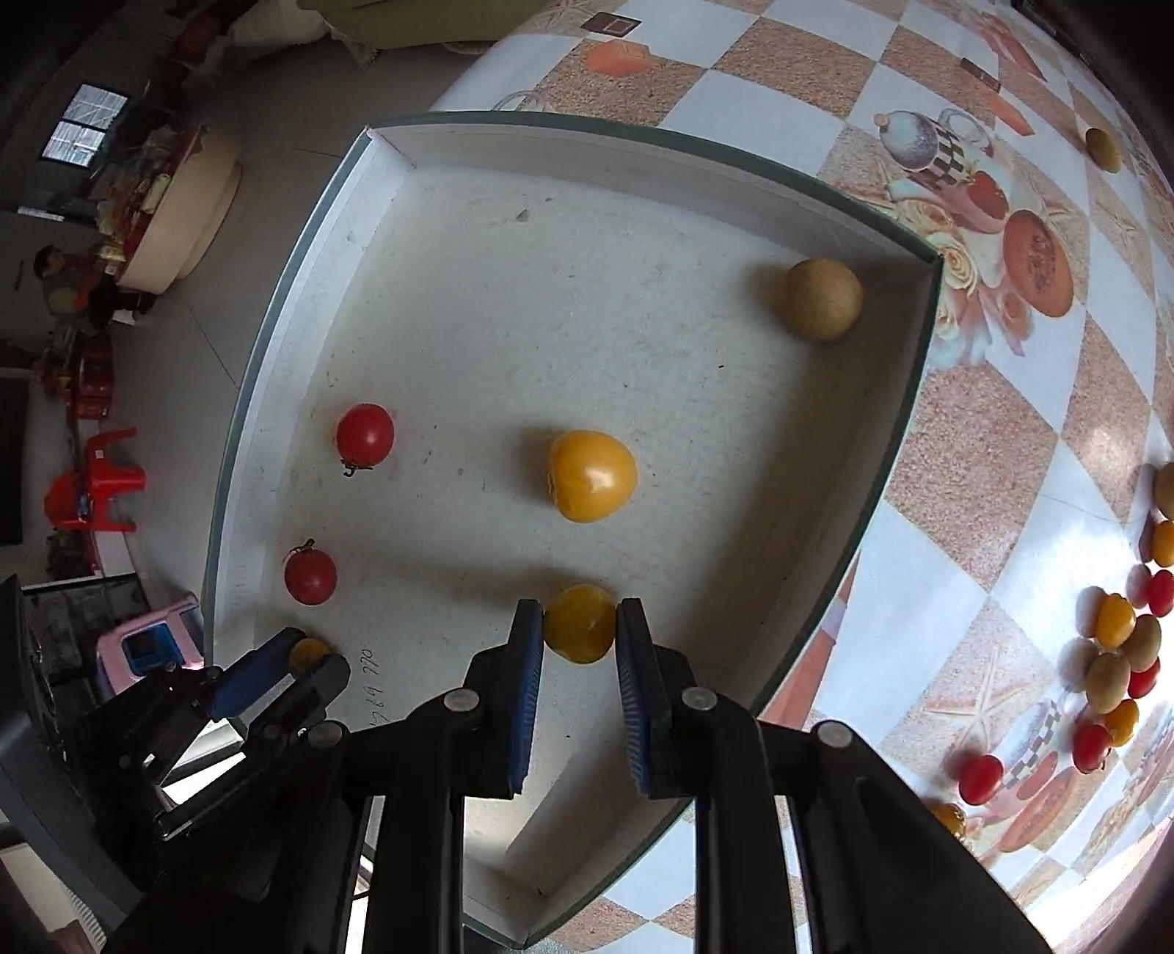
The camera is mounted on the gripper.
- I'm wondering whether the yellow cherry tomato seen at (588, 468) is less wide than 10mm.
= No
